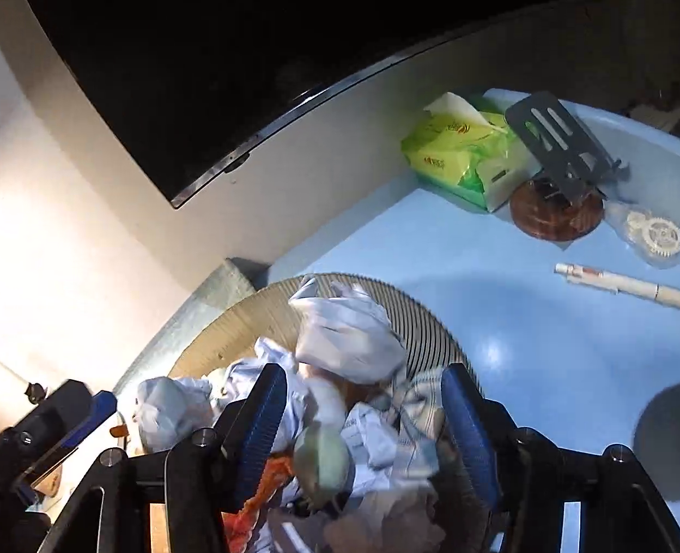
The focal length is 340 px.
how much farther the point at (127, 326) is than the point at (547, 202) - 131 millimetres
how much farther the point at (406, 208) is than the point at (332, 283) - 147 millimetres
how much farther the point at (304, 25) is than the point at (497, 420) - 126 millimetres
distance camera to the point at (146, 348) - 416 millimetres
